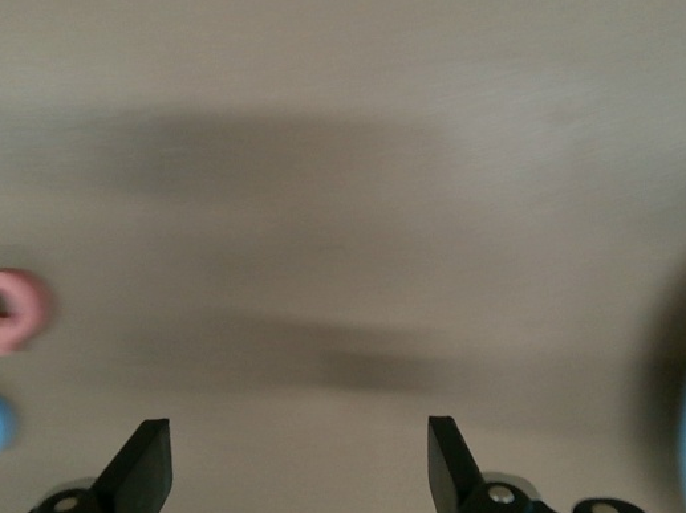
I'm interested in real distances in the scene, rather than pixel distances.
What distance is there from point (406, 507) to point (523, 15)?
20.7 cm

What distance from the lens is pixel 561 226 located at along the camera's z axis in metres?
0.198

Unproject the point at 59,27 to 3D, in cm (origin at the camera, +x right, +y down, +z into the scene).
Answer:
(-11.2, -9.0, 19.6)

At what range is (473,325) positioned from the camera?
21.0 cm

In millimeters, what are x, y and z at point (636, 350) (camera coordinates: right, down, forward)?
(116, 37, 206)

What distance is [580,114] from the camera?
0.622ft

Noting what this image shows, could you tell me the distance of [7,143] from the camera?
20.7 cm

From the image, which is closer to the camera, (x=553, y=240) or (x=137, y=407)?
(x=553, y=240)

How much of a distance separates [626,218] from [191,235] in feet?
0.560

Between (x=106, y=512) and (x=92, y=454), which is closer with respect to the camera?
(x=106, y=512)

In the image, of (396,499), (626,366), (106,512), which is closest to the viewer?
(106,512)

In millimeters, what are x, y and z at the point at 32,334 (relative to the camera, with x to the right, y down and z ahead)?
(-139, 35, 226)

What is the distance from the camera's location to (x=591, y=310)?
204mm

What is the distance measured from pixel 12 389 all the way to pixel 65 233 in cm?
8.1

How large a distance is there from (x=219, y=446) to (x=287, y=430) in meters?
0.032

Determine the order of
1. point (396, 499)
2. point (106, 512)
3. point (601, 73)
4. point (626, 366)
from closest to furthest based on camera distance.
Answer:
point (106, 512) < point (601, 73) < point (626, 366) < point (396, 499)

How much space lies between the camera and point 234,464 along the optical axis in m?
0.231

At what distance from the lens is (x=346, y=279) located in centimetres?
20.9

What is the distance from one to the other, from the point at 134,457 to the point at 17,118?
15.5cm

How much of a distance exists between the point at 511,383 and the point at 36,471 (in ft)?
0.729

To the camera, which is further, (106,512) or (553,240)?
(553,240)

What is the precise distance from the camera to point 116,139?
204 millimetres

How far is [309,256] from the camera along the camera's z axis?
208 millimetres
